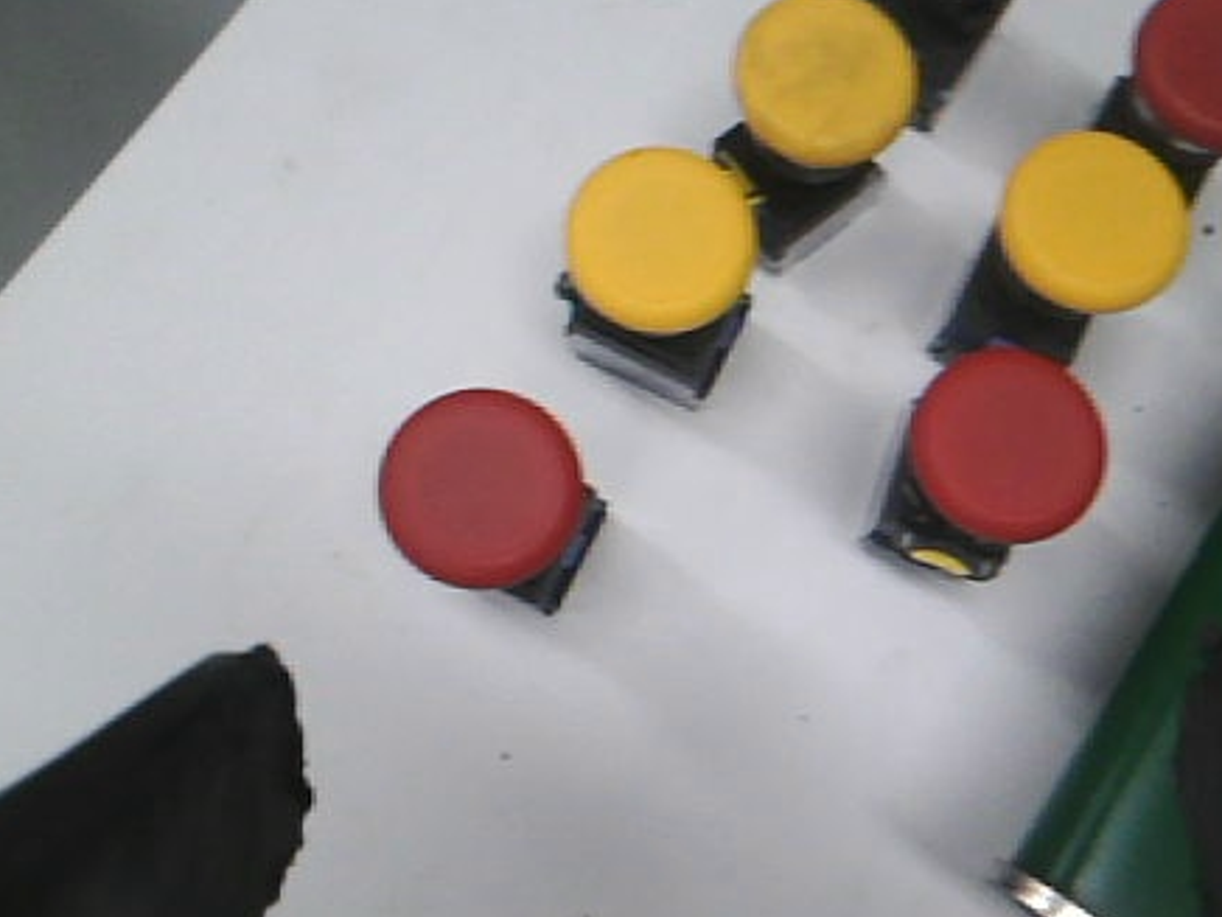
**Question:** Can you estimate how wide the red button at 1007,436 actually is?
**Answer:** Maybe 1.5 in.

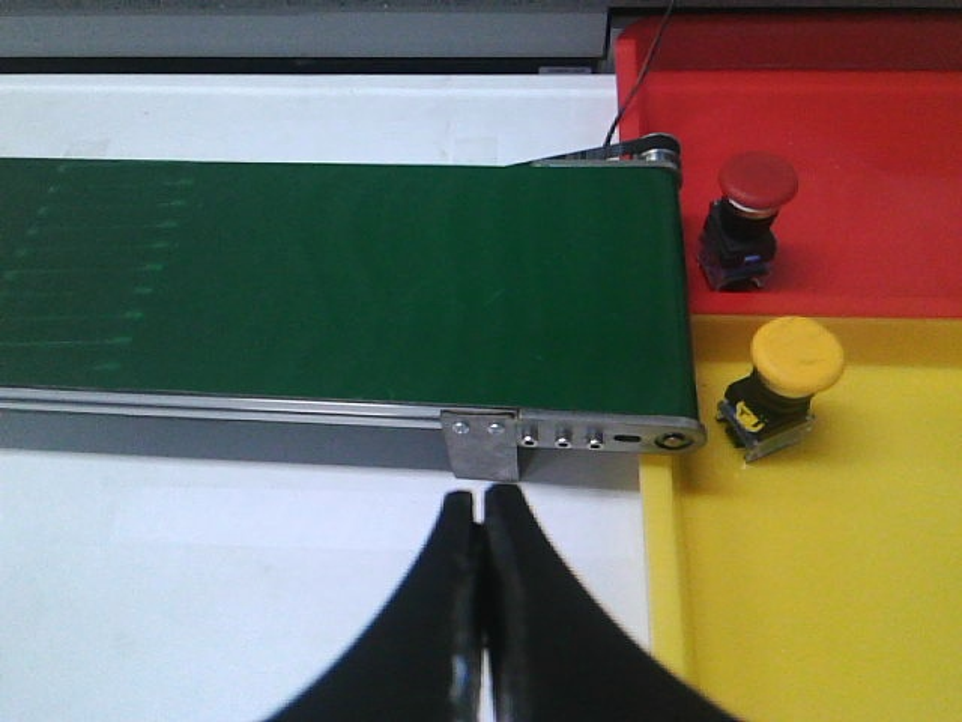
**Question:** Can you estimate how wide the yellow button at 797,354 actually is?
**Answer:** Maybe 1.4 in.

